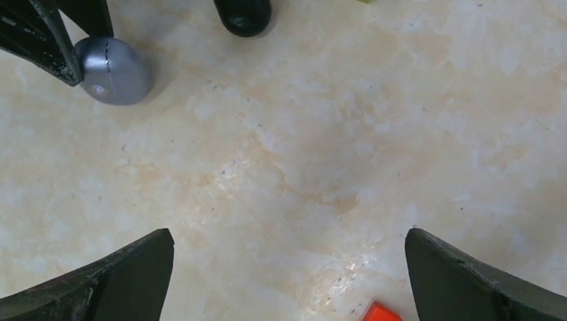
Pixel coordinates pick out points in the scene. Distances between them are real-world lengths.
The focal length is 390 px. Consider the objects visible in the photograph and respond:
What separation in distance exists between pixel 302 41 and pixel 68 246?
25.3 cm

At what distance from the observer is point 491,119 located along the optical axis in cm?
30.1

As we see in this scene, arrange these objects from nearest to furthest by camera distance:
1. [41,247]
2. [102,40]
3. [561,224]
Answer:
[102,40] → [561,224] → [41,247]

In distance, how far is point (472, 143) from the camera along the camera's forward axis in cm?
30.2

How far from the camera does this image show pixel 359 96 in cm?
30.8

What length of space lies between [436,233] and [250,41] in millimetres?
212

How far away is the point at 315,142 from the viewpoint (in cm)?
31.0

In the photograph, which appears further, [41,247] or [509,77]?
[41,247]

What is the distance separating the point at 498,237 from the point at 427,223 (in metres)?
0.058

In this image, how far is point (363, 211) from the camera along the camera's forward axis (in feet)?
1.008

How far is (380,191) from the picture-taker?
30.6 cm

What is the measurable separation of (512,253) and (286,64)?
235mm

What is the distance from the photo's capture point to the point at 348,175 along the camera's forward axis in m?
0.308

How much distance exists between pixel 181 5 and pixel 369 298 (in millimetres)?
277

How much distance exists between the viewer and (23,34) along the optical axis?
232mm

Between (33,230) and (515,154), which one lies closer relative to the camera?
(515,154)

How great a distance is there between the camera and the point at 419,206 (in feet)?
0.998

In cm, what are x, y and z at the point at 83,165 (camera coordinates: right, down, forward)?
(-16.3, 0.4, 32.3)

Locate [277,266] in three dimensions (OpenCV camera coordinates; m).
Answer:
(-0.005, 0.086, 0.312)

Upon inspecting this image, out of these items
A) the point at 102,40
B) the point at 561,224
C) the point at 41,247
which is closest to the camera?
the point at 102,40

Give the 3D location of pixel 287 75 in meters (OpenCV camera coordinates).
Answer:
(0.003, -0.067, 0.311)

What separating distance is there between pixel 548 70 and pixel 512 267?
0.517 ft
